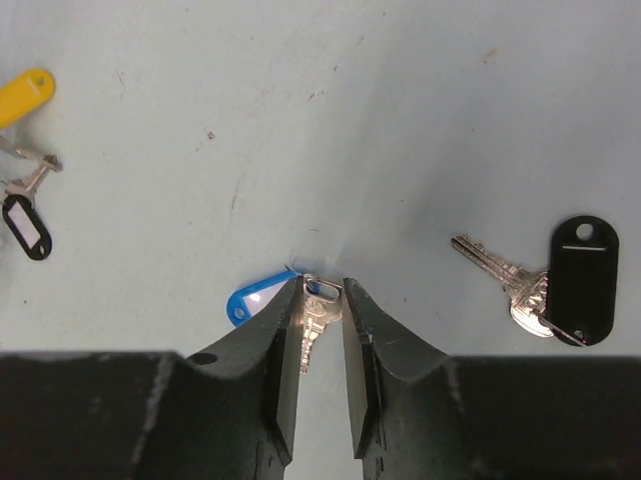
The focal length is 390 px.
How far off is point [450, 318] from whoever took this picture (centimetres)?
about 16.2 centimetres

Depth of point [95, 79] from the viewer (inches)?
about 8.8 inches

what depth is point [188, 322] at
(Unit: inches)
about 8.2 inches

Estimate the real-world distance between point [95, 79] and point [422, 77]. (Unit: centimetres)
about 18.5 centimetres

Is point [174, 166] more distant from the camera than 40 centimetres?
no

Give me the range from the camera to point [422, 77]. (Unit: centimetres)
about 16.2 centimetres

